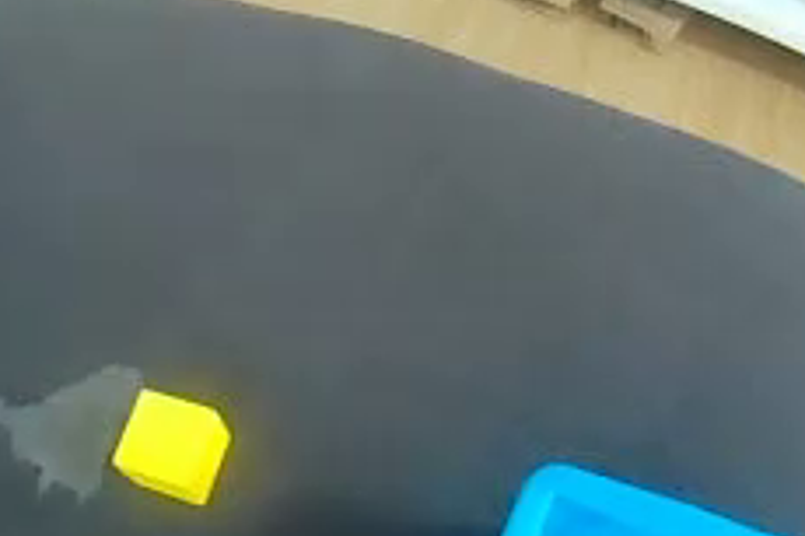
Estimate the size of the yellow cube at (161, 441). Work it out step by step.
Actual size ≈ 3.5 cm
Opposite edges: (126, 428), (218, 462)
Size in the image = sqrt((218 - 126)^2 + (462 - 428)^2) = 98 px
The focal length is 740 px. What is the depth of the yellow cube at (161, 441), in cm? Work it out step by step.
Distance from the camera = focal length * actual size / size in the image = 740 * 3.5 / 98 = 26.4 cm
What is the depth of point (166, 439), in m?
0.253
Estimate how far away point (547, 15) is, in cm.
138.1
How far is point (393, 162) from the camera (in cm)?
33.7
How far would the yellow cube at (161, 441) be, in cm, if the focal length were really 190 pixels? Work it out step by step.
Distance from the camera = focal length * actual size / size in the image = 190 * 3.5 / 98 = 6.8 cm
